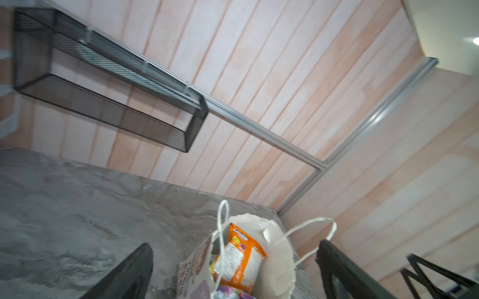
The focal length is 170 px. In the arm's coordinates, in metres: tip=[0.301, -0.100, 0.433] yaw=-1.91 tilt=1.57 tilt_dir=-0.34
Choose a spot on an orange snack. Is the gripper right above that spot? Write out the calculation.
Orange snack: pixel (245, 254)
Spot straight below the gripper: below the image
Gap right in the image ≈ 0.161 m
Gap up in the image ≈ 0.177 m
Image right, in the arm's axes = (cos(yaw), sin(yaw)) = (cos(-1.91), sin(-1.91)) = (-0.333, -0.943)
Image up, in the arm's axes = (-sin(yaw), cos(yaw)) = (0.943, -0.333)
Move = gap right * image right + gap up * image up = 0.161 * (-0.333, -0.943) + 0.177 * (0.943, -0.333) = (0.113, -0.211) m
Target = tip + move = (0.301, -0.100) + (0.113, -0.211) = (0.414, -0.311) m
Length of the move = sqrt(0.113^2 + (-0.211)^2) = 0.239 m
Lined up (within 0.02 m)? 0.239 >= 0.02, so no
